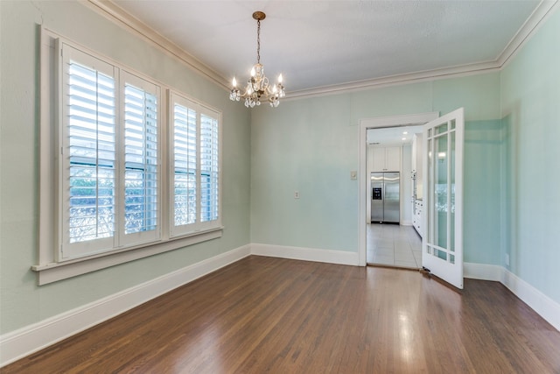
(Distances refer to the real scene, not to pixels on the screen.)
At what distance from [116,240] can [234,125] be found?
2.63 metres

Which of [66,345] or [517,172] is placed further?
[517,172]

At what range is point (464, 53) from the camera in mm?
3301

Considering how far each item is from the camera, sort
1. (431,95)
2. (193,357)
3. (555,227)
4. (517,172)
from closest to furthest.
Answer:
1. (193,357)
2. (555,227)
3. (517,172)
4. (431,95)

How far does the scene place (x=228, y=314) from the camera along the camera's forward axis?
2.58 metres

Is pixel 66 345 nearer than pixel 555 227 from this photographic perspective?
Yes

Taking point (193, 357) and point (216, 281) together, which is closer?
point (193, 357)

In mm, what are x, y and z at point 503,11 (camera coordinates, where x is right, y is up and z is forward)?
(2148, 1682, 2500)

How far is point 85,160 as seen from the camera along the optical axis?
7.24 feet

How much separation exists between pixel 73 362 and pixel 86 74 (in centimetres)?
224

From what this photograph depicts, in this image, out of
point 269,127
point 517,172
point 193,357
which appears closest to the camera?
point 193,357

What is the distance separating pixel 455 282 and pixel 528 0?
119 inches

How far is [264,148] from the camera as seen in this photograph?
16.1ft

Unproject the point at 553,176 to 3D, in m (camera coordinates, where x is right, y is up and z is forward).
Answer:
(2.53, 0.10, 2.41)

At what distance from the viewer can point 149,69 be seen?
113 inches

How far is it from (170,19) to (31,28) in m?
1.14

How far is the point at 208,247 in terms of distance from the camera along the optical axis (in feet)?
12.6

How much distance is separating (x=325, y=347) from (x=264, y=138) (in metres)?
3.65

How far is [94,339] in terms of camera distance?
2119 millimetres

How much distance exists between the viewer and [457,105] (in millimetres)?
3758

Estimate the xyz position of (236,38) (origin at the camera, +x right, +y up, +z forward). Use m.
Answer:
(-0.50, 1.70, 2.99)

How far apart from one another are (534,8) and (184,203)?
164 inches

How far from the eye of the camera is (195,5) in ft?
7.99
